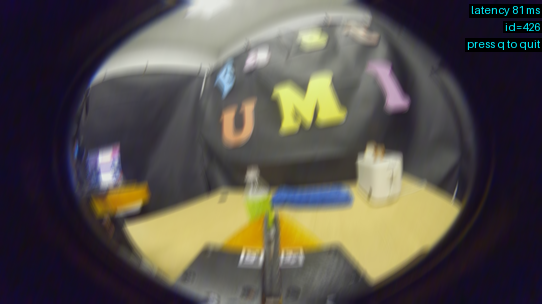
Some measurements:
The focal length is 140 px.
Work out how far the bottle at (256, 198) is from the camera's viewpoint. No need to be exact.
276 millimetres.
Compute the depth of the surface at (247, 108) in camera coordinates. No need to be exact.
861 millimetres.
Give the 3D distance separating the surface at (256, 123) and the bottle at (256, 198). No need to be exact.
643 millimetres.
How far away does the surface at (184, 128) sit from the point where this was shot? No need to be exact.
1006 millimetres.
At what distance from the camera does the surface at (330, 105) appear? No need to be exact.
589 millimetres.
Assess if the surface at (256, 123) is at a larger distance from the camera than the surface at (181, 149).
Nope.
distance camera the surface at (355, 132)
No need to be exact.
535 millimetres.
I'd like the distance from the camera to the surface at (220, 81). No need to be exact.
1049 millimetres.
